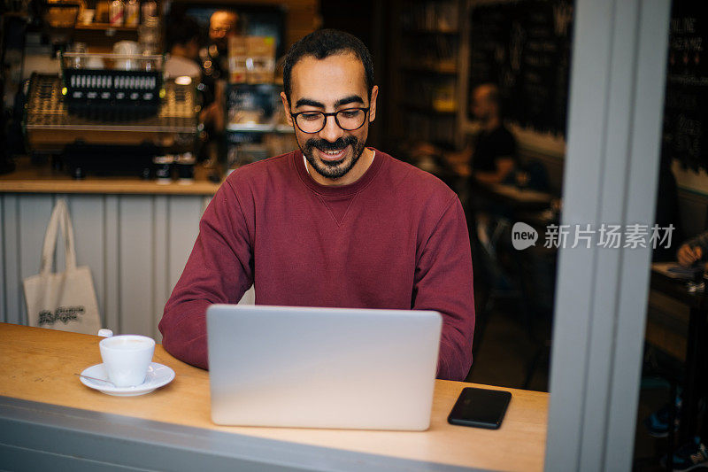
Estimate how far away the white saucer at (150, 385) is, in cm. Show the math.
Edge pixels: (79, 379), (175, 377)
Real span across the view ≈ 18.8 cm
Apparent span = √((175 − 79)² + (379 − 377)²) = 96 px
Focal length ≈ 760 px
Depth = focal length × real span / apparent span = 760 × 18.8 / 96 = 148.8 cm
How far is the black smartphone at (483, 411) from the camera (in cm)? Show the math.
Edge pixels: (453, 405), (507, 411)
Real span across the view ≈ 10.1 cm
Apparent span = √((507 − 453)² + (411 − 405)²) = 54 px
Depth = focal length × real span / apparent span = 760 × 10.1 / 54 = 142.1 cm
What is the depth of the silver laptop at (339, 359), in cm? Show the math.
Edge pixels: (208, 365), (436, 372)
Real span across the view ≈ 37.3 cm
Apparent span = √((436 − 208)² + (372 − 365)²) = 228 px
Depth = focal length × real span / apparent span = 760 × 37.3 / 228 = 124.3 cm
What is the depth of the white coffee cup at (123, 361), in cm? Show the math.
Edge pixels: (98, 345), (155, 345)
Real span across the view ≈ 10.8 cm
Apparent span = 155 − 98 = 57 px
Depth = focal length × real span / apparent span = 760 × 10.8 / 57 = 144.0 cm
